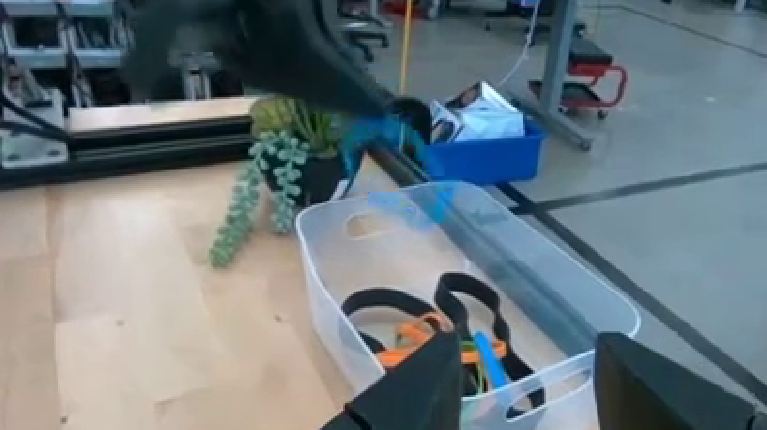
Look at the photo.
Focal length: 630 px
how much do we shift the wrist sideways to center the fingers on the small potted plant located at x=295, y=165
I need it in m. 0.151 meters to the left.
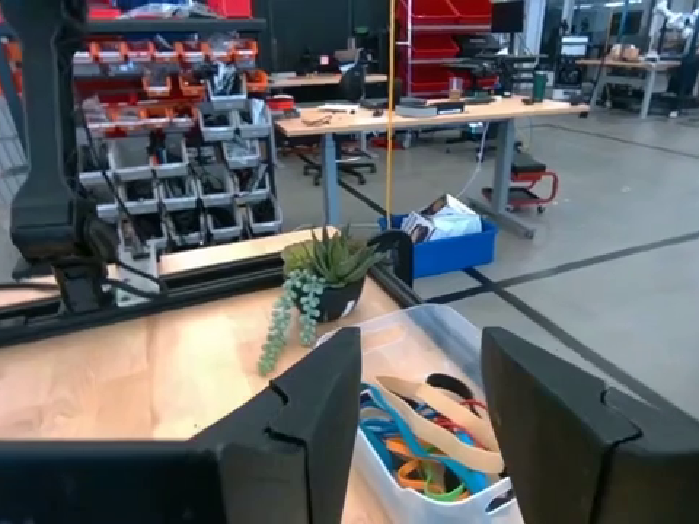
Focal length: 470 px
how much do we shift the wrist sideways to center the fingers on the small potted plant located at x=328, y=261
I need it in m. 0.063 meters to the left.
